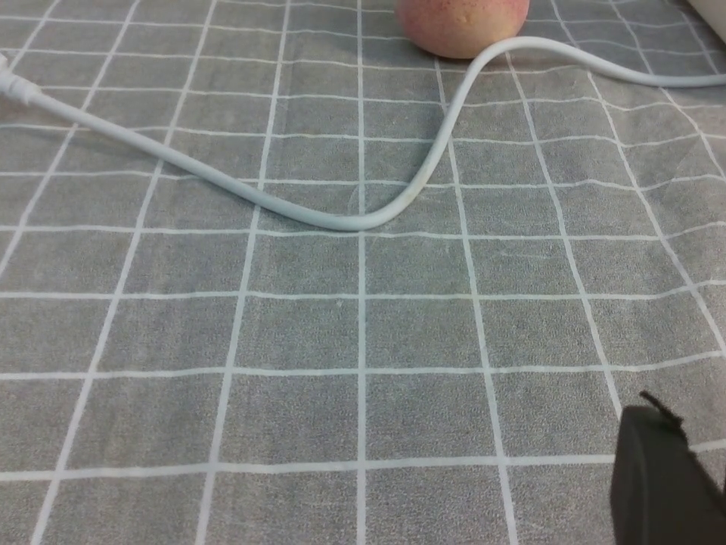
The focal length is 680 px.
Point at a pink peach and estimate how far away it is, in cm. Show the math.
Position in the image: (452, 27)
Edges: (402, 29), (520, 29)
Size in the image = 520 - 402 = 118 px
Actual size ≈ 7.0 cm
Distance = focal length * actual size / size in the image = 680 * 7.0 / 118 = 40.3 cm
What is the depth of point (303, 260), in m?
0.284
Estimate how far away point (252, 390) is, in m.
0.234
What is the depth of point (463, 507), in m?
0.217
